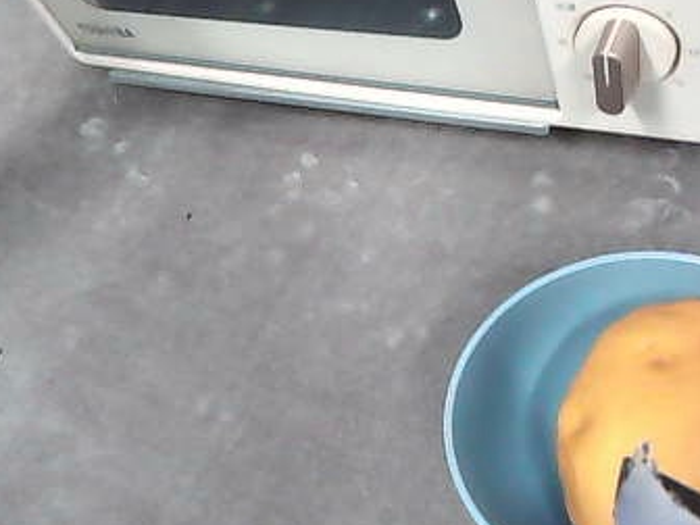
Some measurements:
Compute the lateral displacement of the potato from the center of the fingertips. 4.5 in right
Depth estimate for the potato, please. 11.4 in
